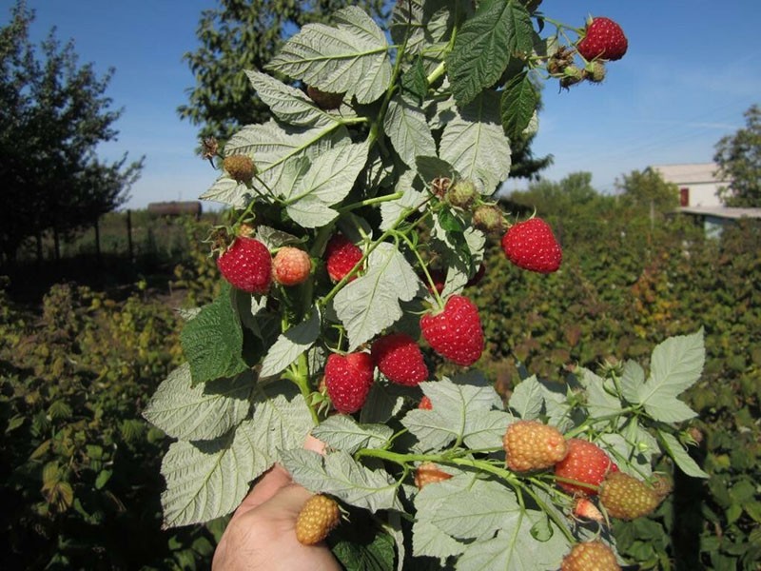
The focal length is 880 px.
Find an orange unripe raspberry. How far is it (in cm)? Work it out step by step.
Position in the image: (533, 445)
Edge pixels: (503, 444), (567, 446)
Size in pixels = √((567 − 503)² + (446 − 444)²) = 64 px
True size ≈ 2.7 cm
Distance from the camera = focal length × true size ÷ size in pixels = 880 × 2.7 ÷ 64 = 37.1 cm
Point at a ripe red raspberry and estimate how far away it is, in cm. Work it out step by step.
Position in the image: (455, 331)
Edge pixels: (444, 305), (469, 364)
Size in pixels = √((469 − 444)² + (364 − 305)²) = 64 px
True size ≈ 2.8 cm
Distance from the camera = focal length × true size ÷ size in pixels = 880 × 2.8 ÷ 64 = 38.5 cm
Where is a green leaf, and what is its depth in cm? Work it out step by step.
Position in the image: (339, 56)
Edge pixels: (275, 56), (389, 60)
Size in pixels = √((389 − 275)² + (60 − 56)²) = 114 px
True size ≈ 4.9 cm
Distance from the camera = focal length × true size ÷ size in pixels = 880 × 4.9 ÷ 114 = 37.8 cm
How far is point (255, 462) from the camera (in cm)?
38.5
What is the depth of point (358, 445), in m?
0.380
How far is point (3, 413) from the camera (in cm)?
42.2
